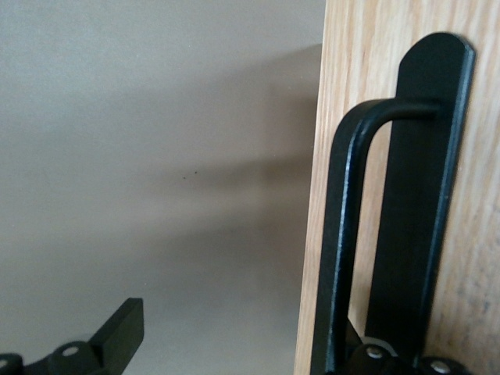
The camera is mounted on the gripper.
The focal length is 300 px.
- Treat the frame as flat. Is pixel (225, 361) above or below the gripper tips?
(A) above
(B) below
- B
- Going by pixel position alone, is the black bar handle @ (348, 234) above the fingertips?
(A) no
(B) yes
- B
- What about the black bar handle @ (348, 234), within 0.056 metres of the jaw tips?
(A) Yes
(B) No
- B
